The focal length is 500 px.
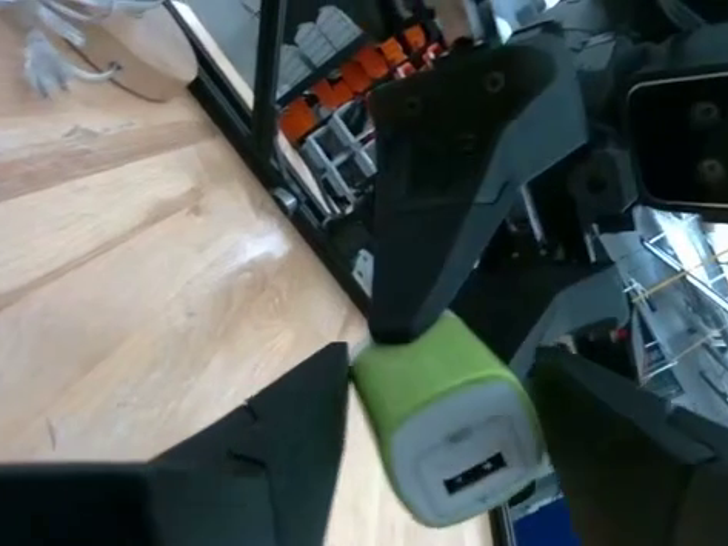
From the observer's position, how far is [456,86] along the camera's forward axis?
127mm

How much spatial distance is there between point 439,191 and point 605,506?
0.259 feet

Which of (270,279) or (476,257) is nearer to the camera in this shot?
(476,257)

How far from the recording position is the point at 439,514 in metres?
0.09

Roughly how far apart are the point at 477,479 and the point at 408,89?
0.10 m

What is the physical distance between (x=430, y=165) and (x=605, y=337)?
3.41 inches

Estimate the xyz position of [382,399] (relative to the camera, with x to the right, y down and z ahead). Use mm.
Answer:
(3, 23, 91)

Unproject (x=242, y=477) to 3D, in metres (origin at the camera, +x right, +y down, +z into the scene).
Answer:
(-0.013, 0.021, 0.053)

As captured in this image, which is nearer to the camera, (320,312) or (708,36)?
(708,36)

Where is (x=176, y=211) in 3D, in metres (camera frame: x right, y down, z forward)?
(-0.167, -0.055, 0.453)

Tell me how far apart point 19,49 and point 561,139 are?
16.80 inches

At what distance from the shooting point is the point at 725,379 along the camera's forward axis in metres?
3.82

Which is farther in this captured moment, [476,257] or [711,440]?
[476,257]

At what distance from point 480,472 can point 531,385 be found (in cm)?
2.3

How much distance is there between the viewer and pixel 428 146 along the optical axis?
0.441 feet

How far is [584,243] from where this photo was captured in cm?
16.7

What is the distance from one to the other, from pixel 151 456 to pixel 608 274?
0.816 feet

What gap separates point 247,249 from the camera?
531 mm

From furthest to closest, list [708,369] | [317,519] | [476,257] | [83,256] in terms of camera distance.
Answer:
[708,369], [83,256], [476,257], [317,519]

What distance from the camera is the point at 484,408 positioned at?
0.289 feet

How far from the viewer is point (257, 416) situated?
70 millimetres

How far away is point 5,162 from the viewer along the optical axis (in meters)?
0.31

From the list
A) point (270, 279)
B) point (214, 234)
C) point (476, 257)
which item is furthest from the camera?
point (270, 279)
